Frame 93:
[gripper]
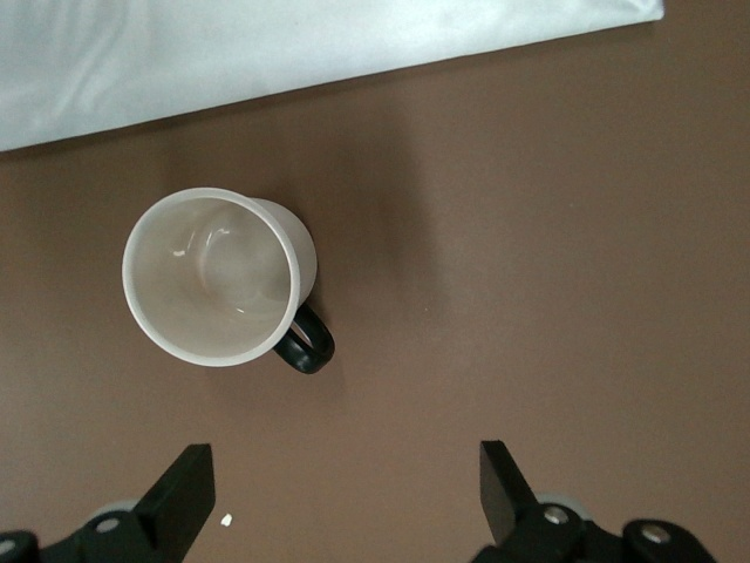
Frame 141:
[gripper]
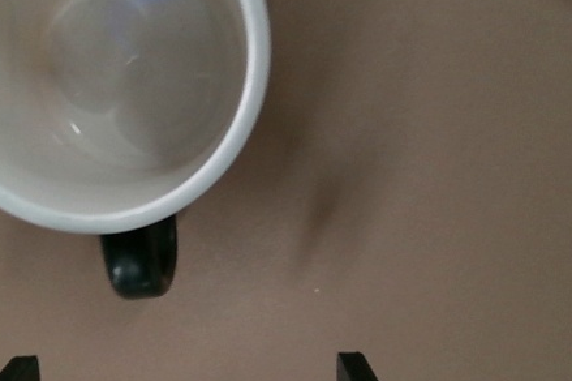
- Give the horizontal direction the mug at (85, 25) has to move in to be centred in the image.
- Right.
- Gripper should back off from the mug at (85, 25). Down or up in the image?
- Down.
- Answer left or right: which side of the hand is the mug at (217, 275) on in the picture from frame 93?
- Left.
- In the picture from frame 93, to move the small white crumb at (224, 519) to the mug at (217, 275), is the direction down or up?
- Up.
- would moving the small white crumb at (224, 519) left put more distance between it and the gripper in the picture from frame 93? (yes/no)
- Yes.
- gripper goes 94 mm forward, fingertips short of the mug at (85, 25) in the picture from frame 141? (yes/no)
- No.
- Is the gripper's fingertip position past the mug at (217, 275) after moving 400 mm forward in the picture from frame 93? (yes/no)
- Yes.
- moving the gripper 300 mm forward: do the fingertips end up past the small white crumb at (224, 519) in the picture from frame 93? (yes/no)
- Yes.
